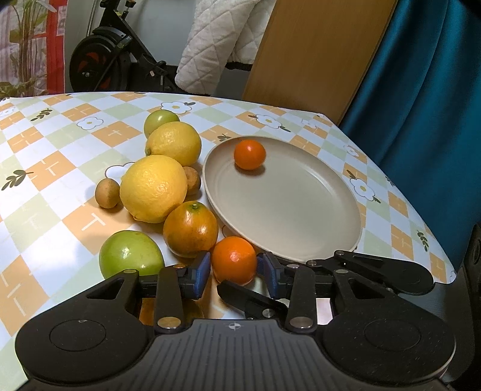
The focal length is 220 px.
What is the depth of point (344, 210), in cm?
26.0
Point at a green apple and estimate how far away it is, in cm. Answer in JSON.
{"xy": [127, 249], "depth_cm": 12.5}
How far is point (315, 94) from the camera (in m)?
0.58
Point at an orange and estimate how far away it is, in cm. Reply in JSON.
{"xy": [249, 152], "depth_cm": 25.7}
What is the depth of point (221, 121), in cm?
36.4
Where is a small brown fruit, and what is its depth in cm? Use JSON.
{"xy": [107, 190], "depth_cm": 17.4}
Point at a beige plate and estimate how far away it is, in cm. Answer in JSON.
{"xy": [291, 207], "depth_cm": 25.4}
